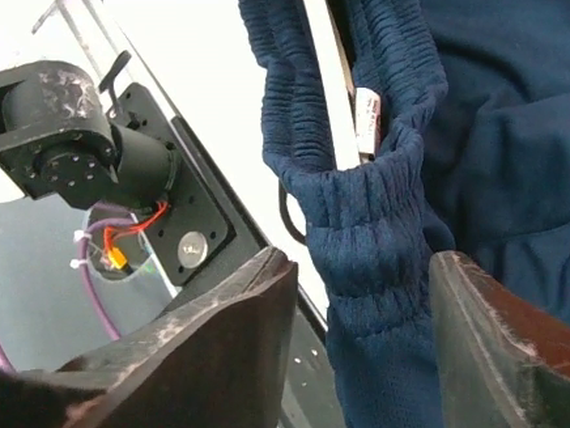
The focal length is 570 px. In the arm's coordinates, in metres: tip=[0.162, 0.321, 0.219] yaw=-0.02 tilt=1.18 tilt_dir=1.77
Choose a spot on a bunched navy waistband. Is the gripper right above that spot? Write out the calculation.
Bunched navy waistband: pixel (375, 219)
Going straight down, the gripper lands at: (530, 304)
Error right in the picture: about -0.016 m
Error up in the picture: about 0.021 m
Picture right, in the arm's axes = (cos(yaw), sin(yaw)) = (cos(-0.02), sin(-0.02)) = (1.000, -0.020)
Picture up, in the arm's axes = (-sin(yaw), cos(yaw)) = (0.020, 1.000)
Move = error right * picture right + error up * picture up = -0.016 * (1.000, -0.020) + 0.021 * (0.020, 1.000) = (-0.016, 0.021) m
Goal = tip + move = (0.162, 0.321) + (-0.016, 0.021) = (0.146, 0.342) m
Distance to move = sqrt((-0.016)^2 + 0.021^2) = 0.026 m
Lined up (within 0.02 m)? 0.026 >= 0.02, so no
